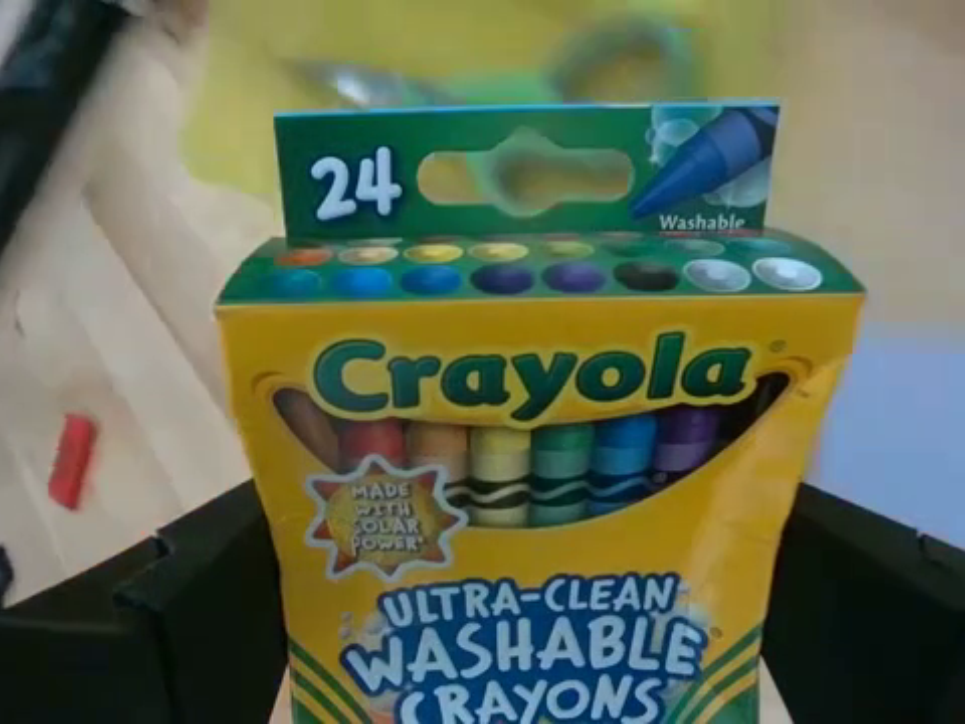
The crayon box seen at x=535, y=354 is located 4.6 cm from the end effector's fingertips.
